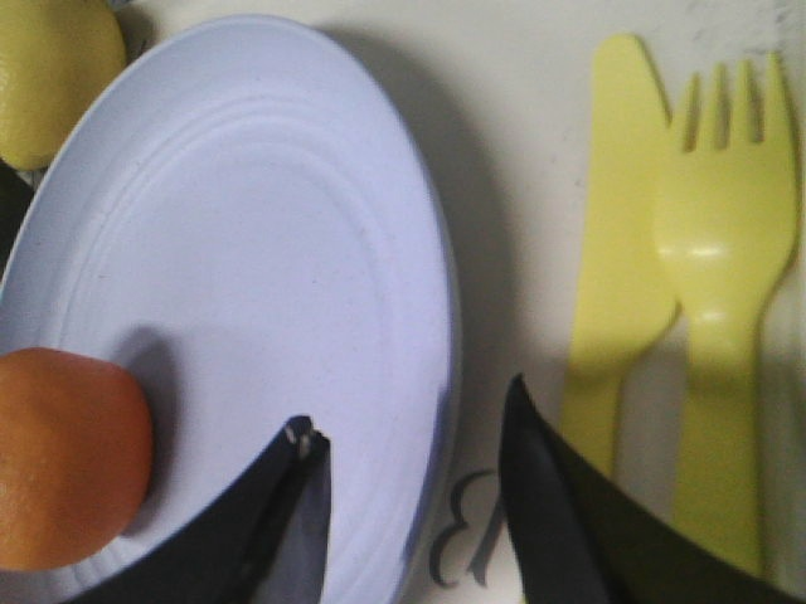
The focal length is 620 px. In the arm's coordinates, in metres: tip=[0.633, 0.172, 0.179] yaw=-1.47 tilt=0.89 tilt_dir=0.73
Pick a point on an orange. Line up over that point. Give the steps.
Orange: at (77, 446)
Spot straight below the gripper: (516, 463)
Gap right in the image ≈ -0.122 m
Gap up in the image ≈ 0.009 m
Image right, in the arm's axes = (cos(yaw), sin(yaw)) = (cos(-1.47), sin(-1.47)) = (0.101, -0.995)
Image up, in the arm's axes = (-sin(yaw), cos(yaw)) = (0.995, 0.101)
Move = gap right · image right + gap up · image up = -0.122 · (0.101, -0.995) + 0.009 · (0.995, 0.101) = (-0.003, 0.122) m
New position = tip + move = (0.633, 0.172) + (-0.003, 0.122) = (0.630, 0.294) m
Distance to move = √((-0.003)² + 0.122²) = 0.122 m
Lined up to begin with (within 0.02 m)? 0.122 ≥ 0.02, so no
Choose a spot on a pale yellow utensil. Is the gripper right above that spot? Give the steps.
Pale yellow utensil: at (726, 214)
Spot straight below the gripper: (516, 463)
Gap right in the image ≈ 0.054 m
Gap up in the image ≈ 0.045 m
Image right, in the arm's axes = (cos(yaw), sin(yaw)) = (cos(-1.47), sin(-1.47)) = (0.101, -0.995)
Image up, in the arm's axes = (-sin(yaw), cos(yaw)) = (0.995, 0.101)
Move = gap right · image right + gap up · image up = 0.054 · (0.101, -0.995) + 0.045 · (0.995, 0.101) = (0.050, -0.049) m
New position = tip + move = (0.633, 0.172) + (0.050, -0.049) = (0.683, 0.123) m
Distance to move = √(0.050² + (-0.049)²) = 0.070 m
Lined up (within 0.02 m)? 0.070 ≥ 0.02, so no
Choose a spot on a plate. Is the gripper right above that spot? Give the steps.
Plate: at (233, 239)
Spot straight below the gripper: (516, 463)
Gap right in the image ≈ -0.101 m
Gap up in the image ≈ 0.081 m
Image right, in the arm's axes = (cos(yaw), sin(yaw)) = (cos(-1.47), sin(-1.47)) = (0.101, -0.995)
Image up, in the arm's axes = (-sin(yaw), cos(yaw)) = (0.995, 0.101)
Move = gap right · image right + gap up · image up = -0.101 · (0.101, -0.995) + 0.081 · (0.995, 0.101) = (0.070, 0.109) m
New position = tip + move = (0.633, 0.172) + (0.070, 0.109) = (0.703, 0.281) m
Distance to move = √(0.070² + 0.109²) = 0.130 m
Lined up (within 0.02 m)? 0.130 ≥ 0.02, so no
